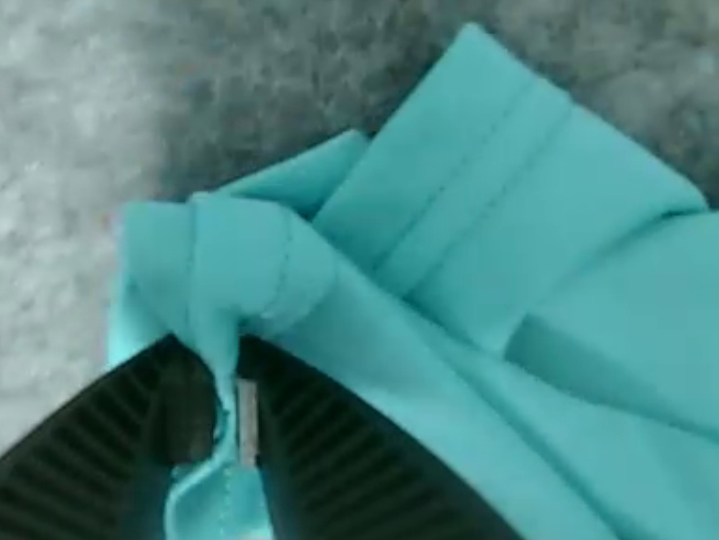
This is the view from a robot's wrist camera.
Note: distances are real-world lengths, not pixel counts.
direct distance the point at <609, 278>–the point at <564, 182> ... 16 mm
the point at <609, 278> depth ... 129 mm
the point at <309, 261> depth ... 118 mm
